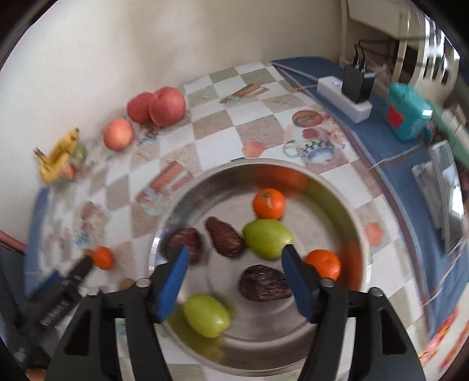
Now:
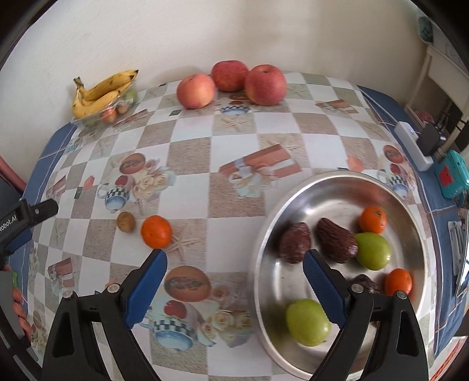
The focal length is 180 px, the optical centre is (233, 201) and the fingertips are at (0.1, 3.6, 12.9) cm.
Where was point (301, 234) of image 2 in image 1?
[180, 238]
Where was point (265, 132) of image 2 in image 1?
[166, 153]
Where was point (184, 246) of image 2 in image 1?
[122, 264]
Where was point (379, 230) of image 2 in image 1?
[271, 214]
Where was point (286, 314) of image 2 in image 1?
[184, 311]
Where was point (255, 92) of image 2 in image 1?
[157, 118]
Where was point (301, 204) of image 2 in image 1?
[187, 210]
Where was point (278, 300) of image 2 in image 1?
[182, 298]
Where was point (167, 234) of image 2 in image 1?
[108, 257]
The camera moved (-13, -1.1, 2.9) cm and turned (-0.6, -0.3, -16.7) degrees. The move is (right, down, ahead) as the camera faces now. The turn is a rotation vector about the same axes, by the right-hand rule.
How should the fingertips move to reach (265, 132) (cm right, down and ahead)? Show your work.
Match in image 1: (166, 153)
Lens distortion: too large to triangulate
Depth ~ 25.0 cm
Right of the camera ~ 4.7 cm
Down from the camera ~ -10.1 cm
Offset = (right, down, depth) - fingertips = (4.7, -10.1, 25.0) - (0.1, 3.6, 12.9) = (4.6, -13.7, 12.1) cm
Between the fingers? no
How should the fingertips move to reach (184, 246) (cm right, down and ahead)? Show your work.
Match in image 1: (122, 264)
Lens distortion: too large to triangulate
Depth ~ 19.4 cm
Right of the camera ~ -5.5 cm
Down from the camera ~ 5.1 cm
Offset = (right, down, depth) - fingertips = (-5.5, 5.1, 19.4) - (0.1, 3.6, 12.9) = (-5.6, 1.5, 6.5) cm
Between the fingers? no
